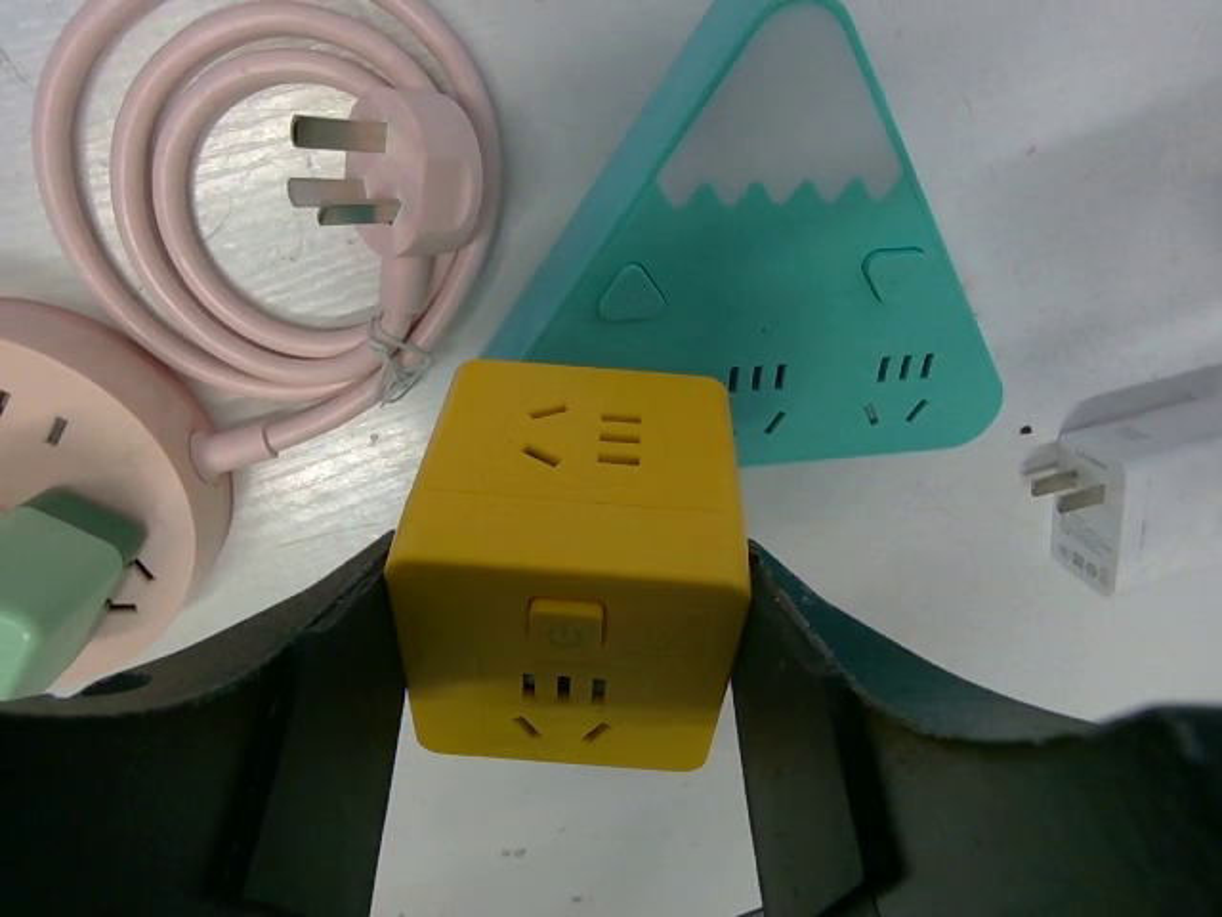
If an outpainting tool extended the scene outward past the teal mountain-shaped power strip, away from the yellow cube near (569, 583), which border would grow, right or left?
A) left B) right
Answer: B
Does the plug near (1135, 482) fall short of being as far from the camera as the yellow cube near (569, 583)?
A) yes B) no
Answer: B
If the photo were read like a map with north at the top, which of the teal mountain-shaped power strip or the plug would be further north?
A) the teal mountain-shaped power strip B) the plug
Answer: A
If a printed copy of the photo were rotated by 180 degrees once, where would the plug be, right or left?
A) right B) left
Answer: B
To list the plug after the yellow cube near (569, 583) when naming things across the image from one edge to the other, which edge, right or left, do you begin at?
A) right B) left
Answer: B
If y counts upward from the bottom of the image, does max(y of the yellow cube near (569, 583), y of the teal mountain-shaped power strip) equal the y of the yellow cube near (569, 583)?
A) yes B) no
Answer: B
